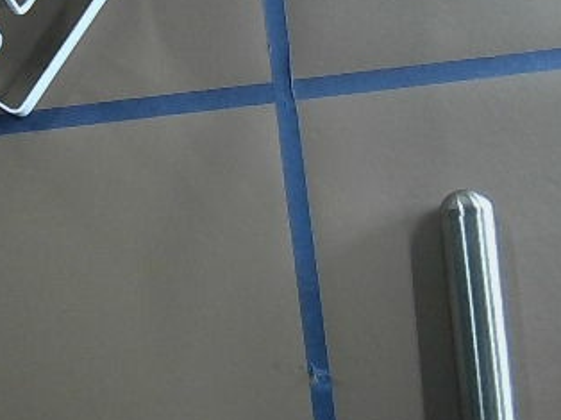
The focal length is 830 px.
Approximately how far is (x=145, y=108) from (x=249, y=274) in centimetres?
9.1

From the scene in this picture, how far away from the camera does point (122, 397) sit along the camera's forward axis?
37.8 centimetres

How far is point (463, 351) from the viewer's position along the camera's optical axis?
38.0 cm

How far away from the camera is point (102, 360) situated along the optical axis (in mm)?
378

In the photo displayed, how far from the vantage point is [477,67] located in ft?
1.302

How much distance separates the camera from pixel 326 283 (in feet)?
1.273

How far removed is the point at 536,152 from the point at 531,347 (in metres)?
0.090

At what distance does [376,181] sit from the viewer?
0.391 m

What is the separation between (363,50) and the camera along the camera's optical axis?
1.285 feet

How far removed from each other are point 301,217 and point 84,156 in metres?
0.104

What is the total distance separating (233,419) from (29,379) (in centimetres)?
9.5

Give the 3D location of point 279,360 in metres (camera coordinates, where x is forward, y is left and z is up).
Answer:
(0.385, 0.001, -0.069)

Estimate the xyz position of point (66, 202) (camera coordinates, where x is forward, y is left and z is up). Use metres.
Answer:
(0.377, 0.098, 0.003)

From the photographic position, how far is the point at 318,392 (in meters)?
0.387

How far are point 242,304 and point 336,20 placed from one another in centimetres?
14.0

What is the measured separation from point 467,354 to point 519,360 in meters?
0.033

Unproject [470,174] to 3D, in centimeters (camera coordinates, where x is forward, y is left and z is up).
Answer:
(39.6, -8.8, 1.7)

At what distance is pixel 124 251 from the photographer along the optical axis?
379 millimetres
